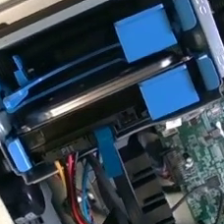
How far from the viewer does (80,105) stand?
0.201 m

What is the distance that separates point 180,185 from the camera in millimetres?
355

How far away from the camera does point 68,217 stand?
0.263 meters

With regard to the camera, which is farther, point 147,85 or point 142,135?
point 142,135

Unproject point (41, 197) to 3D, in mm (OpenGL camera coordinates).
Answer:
(-43, -52, -234)

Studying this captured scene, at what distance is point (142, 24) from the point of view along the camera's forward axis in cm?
19.0

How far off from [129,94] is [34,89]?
0.056 meters

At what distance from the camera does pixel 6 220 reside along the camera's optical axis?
18.7cm

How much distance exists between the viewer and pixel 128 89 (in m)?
0.201

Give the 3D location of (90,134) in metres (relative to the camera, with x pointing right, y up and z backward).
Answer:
(-0.011, -0.011, -0.193)

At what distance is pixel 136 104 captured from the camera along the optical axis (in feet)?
0.663

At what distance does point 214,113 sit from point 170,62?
158mm

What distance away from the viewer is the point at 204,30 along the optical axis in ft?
0.635

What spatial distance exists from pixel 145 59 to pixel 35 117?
0.218ft

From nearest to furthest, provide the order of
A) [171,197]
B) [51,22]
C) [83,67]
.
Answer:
[51,22], [83,67], [171,197]

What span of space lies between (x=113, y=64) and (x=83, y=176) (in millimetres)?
78

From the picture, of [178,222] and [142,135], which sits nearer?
[142,135]
